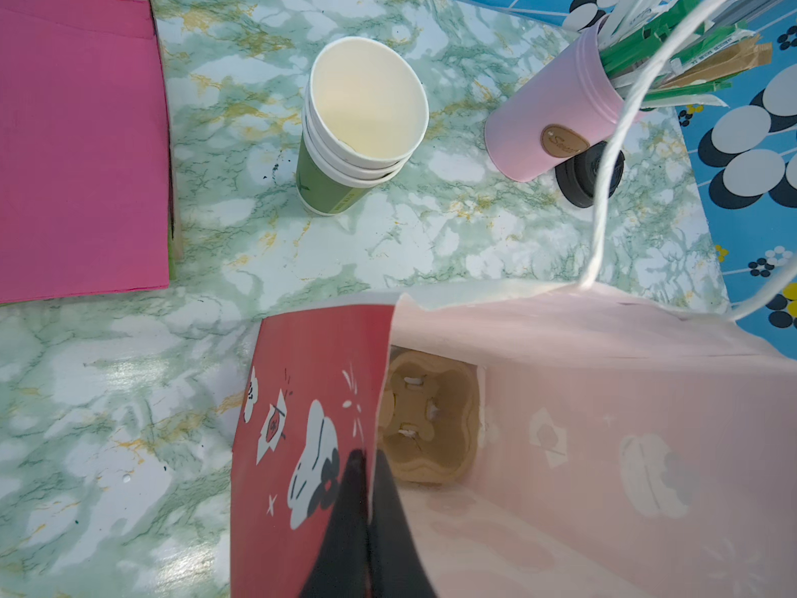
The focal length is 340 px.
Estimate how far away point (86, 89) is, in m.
0.261
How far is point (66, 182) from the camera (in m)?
0.241
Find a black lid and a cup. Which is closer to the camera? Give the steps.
Black lid: pixel (578, 170), depth ≈ 48.1 cm
Cup: pixel (365, 102), depth ≈ 26.4 cm
Depths: 26.4 < 48.1
Closer to the camera: cup
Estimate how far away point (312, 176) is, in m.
0.285
